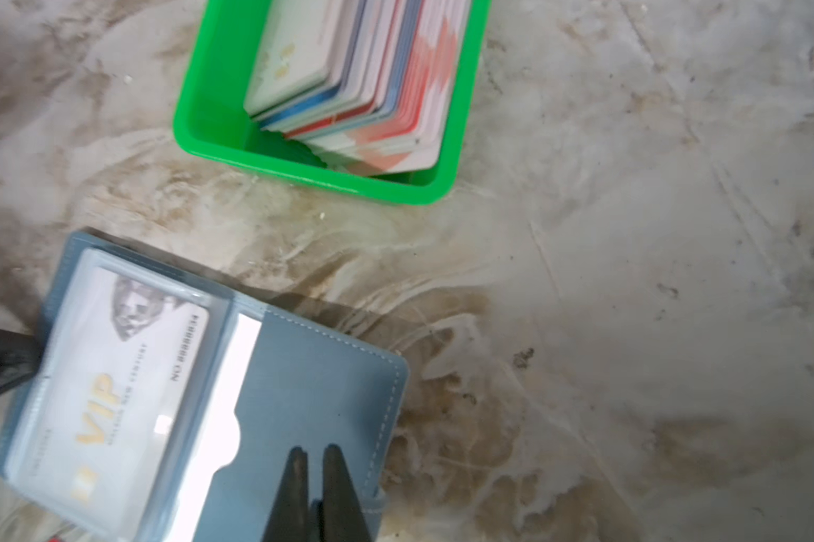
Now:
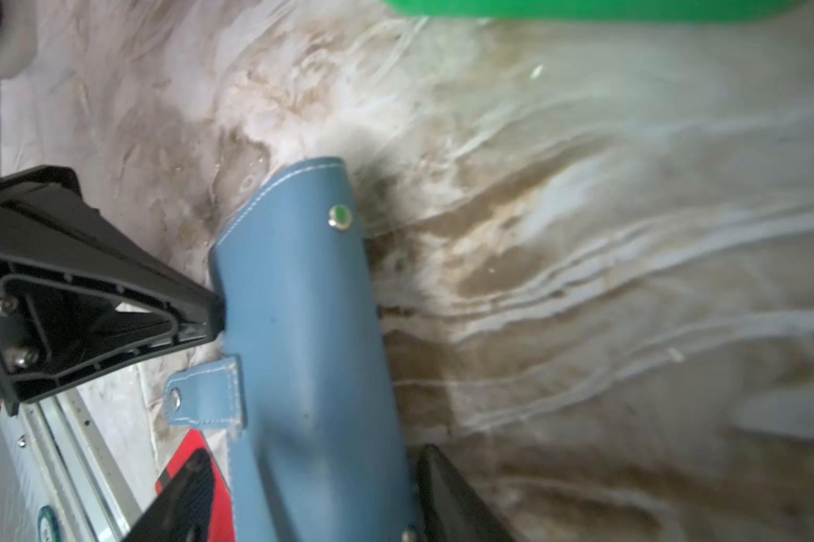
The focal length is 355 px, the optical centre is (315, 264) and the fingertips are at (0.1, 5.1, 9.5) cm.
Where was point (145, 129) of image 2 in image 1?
out of view
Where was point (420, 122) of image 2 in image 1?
[262, 238]
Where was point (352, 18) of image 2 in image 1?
[205, 165]
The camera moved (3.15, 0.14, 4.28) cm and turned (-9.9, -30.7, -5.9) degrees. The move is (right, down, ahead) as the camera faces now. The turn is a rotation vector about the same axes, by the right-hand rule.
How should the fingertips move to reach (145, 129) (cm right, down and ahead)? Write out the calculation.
Match in image 1: out of view, so can't triangulate
Depth ≈ 19.0 cm
Right of the camera ≈ -9.1 cm
Down from the camera ≈ -6.8 cm
From the fingertips = (right, down, depth) − fingertips = (-9.1, -6.8, 19.0) − (0.1, 5.1, 9.5) = (-9.2, -11.9, 9.5) cm
If I closed now, would that point be between the fingertips? no
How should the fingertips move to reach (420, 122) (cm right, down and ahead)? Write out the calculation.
Match in image 1: (262, 238)
Lens distortion: small, but non-square pixels can throw off triangulation
Depth ≈ 9.9 cm
Right of the camera ≈ 2.9 cm
Down from the camera ≈ -3.7 cm
From the fingertips = (right, down, depth) − fingertips = (2.9, -3.7, 9.9) − (0.1, 5.1, 9.5) = (2.8, -8.8, 0.4) cm
If I closed now, would that point be between the fingertips? no
